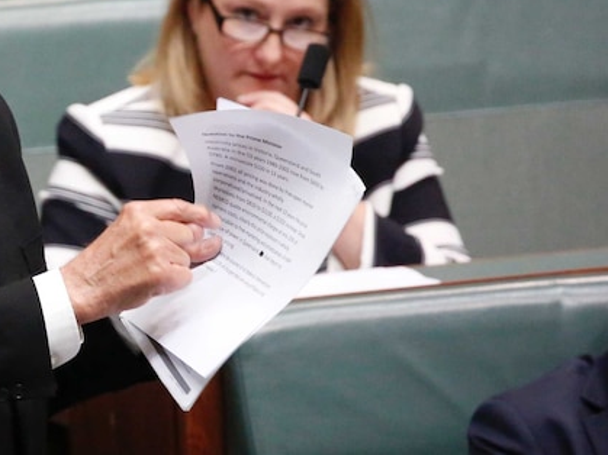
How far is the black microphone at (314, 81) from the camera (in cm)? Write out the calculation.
Edge pixels: (321, 43), (299, 111)
Physical size across the view ≈ 6.5 cm
Size in the image = √((321 - 299)² + (111 - 43)²) = 71 px
Focal length ≈ 12270 px
Distance from the camera = focal length × physical size / size in the image = 12270 × 6.5 / 71 = 1123.3 cm
